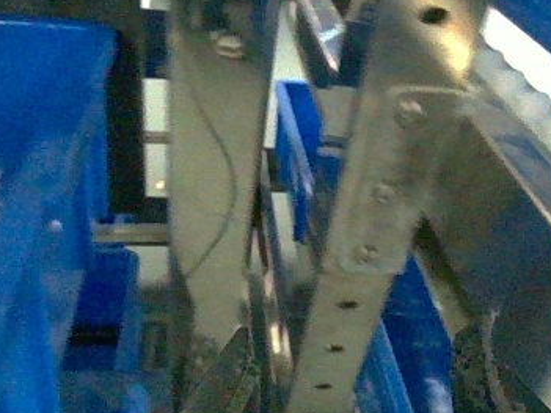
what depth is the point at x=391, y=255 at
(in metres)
Approx. 0.360 metres.
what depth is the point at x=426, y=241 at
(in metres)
Approx. 0.354 metres.
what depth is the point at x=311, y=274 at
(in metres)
Approx. 0.385 metres.
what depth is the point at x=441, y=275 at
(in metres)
Approx. 0.332 metres.
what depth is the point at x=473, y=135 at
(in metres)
Approx. 0.287 metres.
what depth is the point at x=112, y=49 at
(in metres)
Approx. 0.454 metres.
